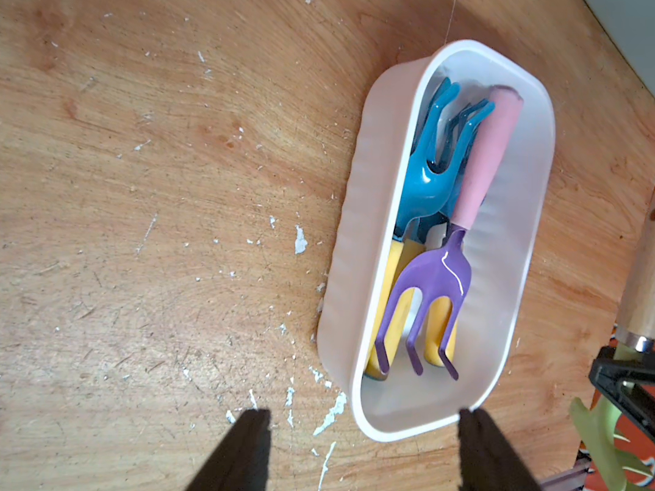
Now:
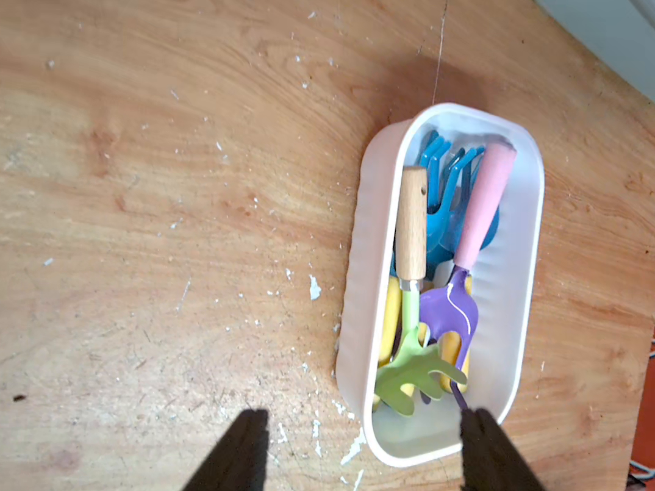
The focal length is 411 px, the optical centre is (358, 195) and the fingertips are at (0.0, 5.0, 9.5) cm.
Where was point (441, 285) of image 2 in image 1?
[434, 248]
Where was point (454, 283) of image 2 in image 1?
[450, 247]
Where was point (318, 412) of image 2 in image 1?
[293, 379]
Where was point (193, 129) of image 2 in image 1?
[169, 29]
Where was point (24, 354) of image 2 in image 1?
out of view
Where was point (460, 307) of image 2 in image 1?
[456, 273]
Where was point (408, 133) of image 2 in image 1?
[427, 70]
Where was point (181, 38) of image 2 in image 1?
out of view
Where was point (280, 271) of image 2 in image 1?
[264, 217]
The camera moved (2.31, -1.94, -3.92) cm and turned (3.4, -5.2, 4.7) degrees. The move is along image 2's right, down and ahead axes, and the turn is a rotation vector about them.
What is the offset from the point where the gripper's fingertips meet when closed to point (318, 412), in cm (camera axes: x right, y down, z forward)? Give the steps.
In image 1: (293, 379)
Lens distortion: small
Without the rotation = (293, 379) rotated by (-3.4, 5.2, -4.7) degrees = (346, 411)
Parallax in x = 346 - 318 = 28 px
Pixels from centre = 346 - 358 = -12 px
Depth = (focal length × move right - pixels from centre × move ahead) / parallax = (411 × 2.31 - (-12) × (-3.92)) / 28 = (949.41 - 47.04) / 28 = 902.37 / 28 = 32.2 cm
Right of the camera ≈ -3.1 cm
Down from the camera ≈ 16.0 cm
From the fingertips = (right, down, depth) - fingertips = (-3.1, 16.0, 32.2) - (0.0, 5.0, 9.5) = (-3.1, 11.0, 22.7) cm
Is that point where the fingertips would close? no
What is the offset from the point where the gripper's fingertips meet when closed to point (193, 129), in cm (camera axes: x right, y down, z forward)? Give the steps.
In image 1: (169, 29)
Lens distortion: small, but non-square pixels can throw off triangulation
Depth by eye ≈ 26.0 cm
Right of the camera ≈ -10.5 cm
Down from the camera ≈ -3.9 cm
From the fingertips = (right, down, depth) - fingertips = (-10.5, -3.9, 26.0) - (0.0, 5.0, 9.5) = (-10.5, -8.9, 16.5) cm
Is that point where the fingertips would close? no
